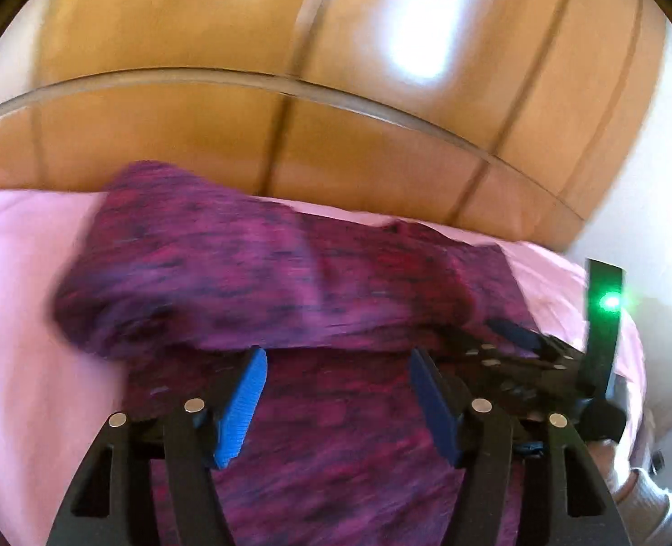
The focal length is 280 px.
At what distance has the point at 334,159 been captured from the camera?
1.280 ft

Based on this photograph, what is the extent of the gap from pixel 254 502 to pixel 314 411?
72mm

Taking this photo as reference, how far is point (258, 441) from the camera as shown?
0.135 m

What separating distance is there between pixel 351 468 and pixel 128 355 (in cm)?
16.4

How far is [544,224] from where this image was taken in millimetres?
647

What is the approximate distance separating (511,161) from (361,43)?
392 mm

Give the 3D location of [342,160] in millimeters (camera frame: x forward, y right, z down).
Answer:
(395, 9, -169)

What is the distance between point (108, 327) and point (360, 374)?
18.7 cm

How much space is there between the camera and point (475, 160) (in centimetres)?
44.8

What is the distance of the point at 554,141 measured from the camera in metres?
0.442

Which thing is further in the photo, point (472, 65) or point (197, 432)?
point (472, 65)

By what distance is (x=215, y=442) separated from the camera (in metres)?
0.060

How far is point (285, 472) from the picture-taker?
126 millimetres

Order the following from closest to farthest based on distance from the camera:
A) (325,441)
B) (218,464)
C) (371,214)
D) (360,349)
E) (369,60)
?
(218,464)
(325,441)
(360,349)
(369,60)
(371,214)

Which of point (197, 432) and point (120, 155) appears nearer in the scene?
point (197, 432)

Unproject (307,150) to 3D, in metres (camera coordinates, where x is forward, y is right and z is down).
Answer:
(0.370, -0.040, -0.175)

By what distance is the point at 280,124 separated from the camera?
33.4 centimetres

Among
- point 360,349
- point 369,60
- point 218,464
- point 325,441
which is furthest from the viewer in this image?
point 369,60

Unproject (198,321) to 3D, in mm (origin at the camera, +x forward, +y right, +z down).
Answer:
(172, -94, 33)

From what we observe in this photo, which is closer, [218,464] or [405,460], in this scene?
[218,464]

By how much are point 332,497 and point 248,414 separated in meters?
0.092

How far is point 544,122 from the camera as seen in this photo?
1.322ft

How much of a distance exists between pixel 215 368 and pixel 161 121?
12.64 inches
